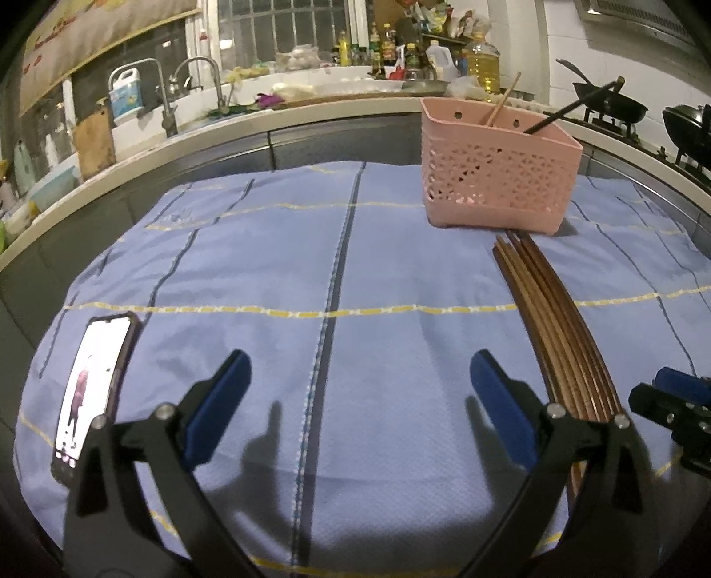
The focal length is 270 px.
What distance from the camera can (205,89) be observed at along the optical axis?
29.94 inches

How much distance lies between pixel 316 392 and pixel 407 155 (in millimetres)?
707

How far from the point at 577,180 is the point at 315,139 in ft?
1.935

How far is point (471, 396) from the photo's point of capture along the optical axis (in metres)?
0.129

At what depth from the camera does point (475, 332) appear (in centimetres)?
16.1

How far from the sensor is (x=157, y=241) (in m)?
0.267

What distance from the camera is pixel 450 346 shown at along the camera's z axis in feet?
0.506

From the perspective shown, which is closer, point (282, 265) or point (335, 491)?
point (335, 491)

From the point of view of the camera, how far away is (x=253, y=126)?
502mm

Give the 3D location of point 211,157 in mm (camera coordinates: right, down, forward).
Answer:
(-331, -275, 502)

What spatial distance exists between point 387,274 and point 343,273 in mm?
33

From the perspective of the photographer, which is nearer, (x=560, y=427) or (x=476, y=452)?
(x=560, y=427)

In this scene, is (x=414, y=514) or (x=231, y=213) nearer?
(x=414, y=514)

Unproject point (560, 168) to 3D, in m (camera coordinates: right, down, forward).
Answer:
(0.191, -0.107, 0.194)

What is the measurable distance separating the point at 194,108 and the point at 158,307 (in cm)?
100.7

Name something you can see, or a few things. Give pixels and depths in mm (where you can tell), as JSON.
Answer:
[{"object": "chopsticks", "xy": [556, 320], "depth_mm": 156}, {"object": "basket", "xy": [498, 169], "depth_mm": 208}, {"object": "lit phone", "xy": [89, 387]}, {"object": "stove", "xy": [628, 135]}]

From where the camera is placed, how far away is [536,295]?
0.177m

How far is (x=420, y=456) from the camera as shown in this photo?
0.354ft
